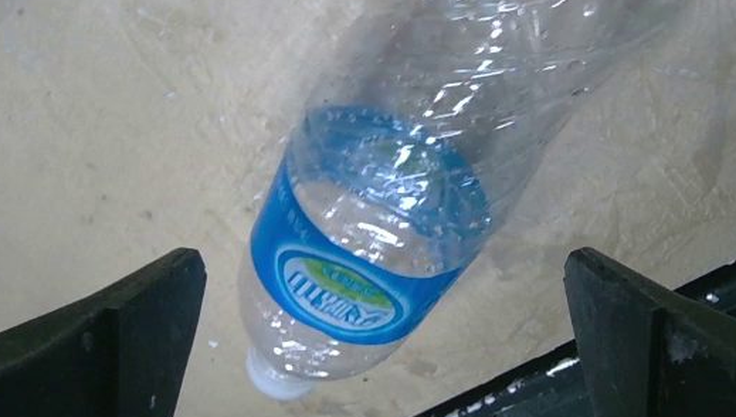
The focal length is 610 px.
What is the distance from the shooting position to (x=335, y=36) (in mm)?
187

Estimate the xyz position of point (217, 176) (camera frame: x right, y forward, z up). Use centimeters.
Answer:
(-5.8, 23.8, 1.2)

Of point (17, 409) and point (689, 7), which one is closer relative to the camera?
point (17, 409)

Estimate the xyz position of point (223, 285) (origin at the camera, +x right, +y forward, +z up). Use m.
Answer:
(-0.065, 0.281, -0.035)

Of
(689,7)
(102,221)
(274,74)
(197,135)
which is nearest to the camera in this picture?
(689,7)

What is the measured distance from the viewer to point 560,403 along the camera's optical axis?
10.37 inches

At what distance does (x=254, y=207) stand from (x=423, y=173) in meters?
0.11

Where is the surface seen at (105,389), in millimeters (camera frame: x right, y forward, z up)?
(-43, 102, -30)

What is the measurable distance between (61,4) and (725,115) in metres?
0.21

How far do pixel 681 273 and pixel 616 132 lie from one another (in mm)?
62

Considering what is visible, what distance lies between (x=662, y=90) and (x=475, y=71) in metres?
0.05

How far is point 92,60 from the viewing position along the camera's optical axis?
0.22 meters

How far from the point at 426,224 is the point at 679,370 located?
2.96 inches

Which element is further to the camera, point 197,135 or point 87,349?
point 197,135

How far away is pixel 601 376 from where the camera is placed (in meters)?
0.13

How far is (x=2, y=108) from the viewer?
0.811ft

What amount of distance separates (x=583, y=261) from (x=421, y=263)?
4.2 centimetres

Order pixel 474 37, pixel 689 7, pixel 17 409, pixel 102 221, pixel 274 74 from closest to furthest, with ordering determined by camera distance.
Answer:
pixel 17 409 < pixel 689 7 < pixel 474 37 < pixel 274 74 < pixel 102 221

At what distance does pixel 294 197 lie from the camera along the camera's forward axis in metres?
0.16

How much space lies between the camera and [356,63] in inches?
7.50

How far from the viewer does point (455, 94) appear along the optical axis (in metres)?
0.19

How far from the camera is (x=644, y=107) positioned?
0.17m
